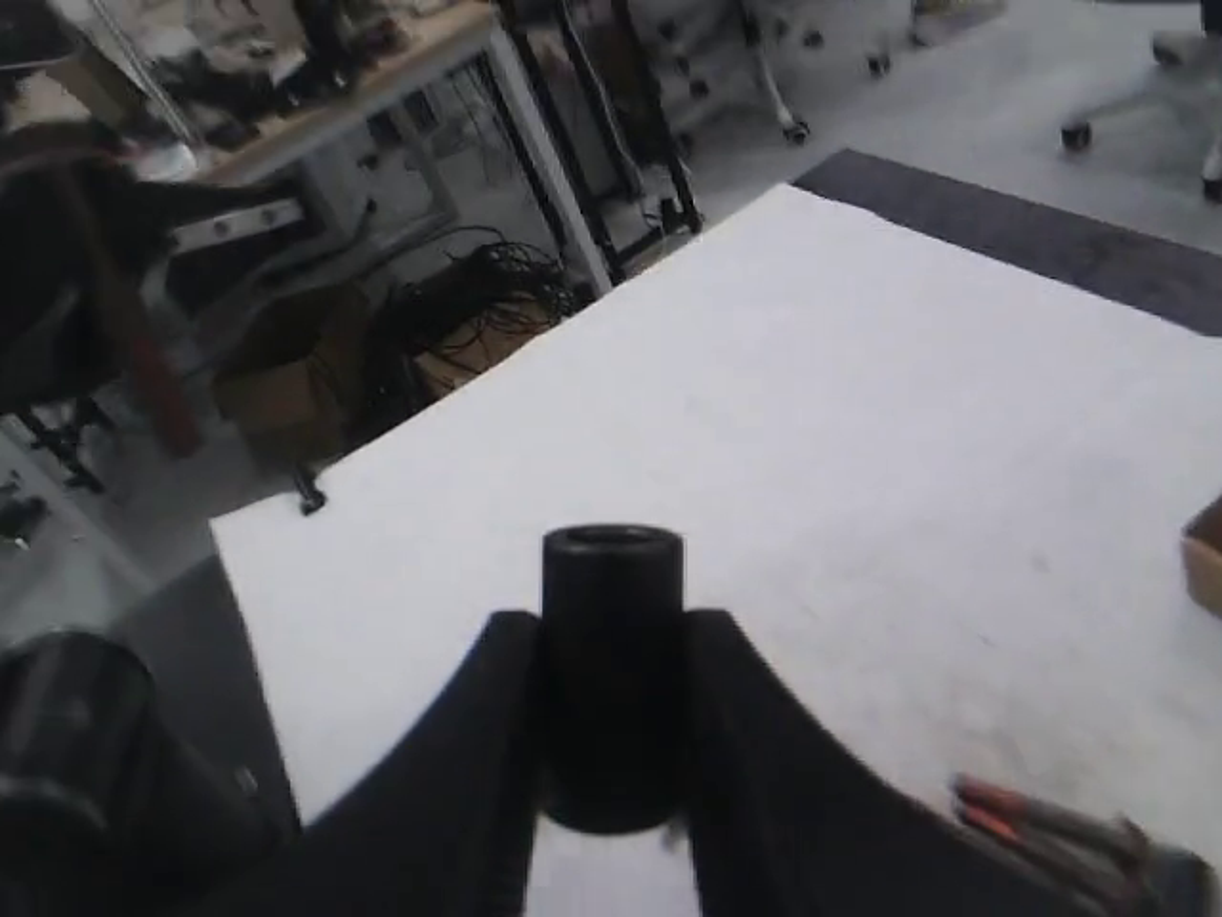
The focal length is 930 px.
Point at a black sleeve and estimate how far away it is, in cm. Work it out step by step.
Location: (611, 633)
Edges: (611, 524), (611, 833)
Size in the image = 833 - 524 = 309 px
True size ≈ 3.5 cm
Depth = focal length × true size / size in the image = 930 × 3.5 / 309 = 10.5 cm
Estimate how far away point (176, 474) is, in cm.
244.6
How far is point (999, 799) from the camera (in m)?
0.411
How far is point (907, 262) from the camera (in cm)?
73.3
